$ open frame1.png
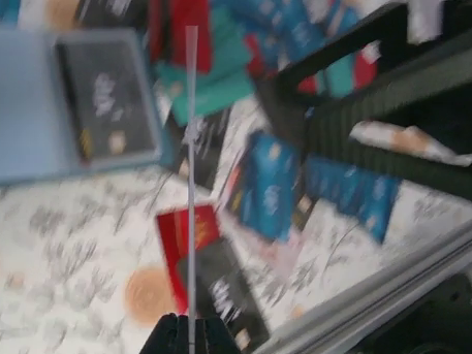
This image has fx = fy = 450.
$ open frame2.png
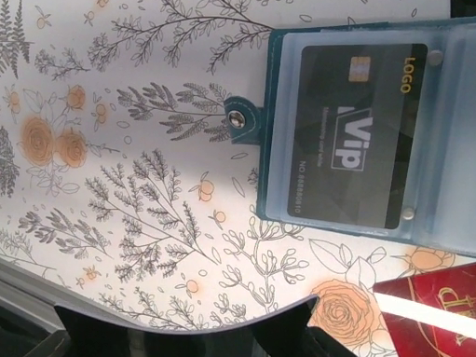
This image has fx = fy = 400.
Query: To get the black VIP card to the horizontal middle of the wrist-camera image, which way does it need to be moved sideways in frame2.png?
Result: left
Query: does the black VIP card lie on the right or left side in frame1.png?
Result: left
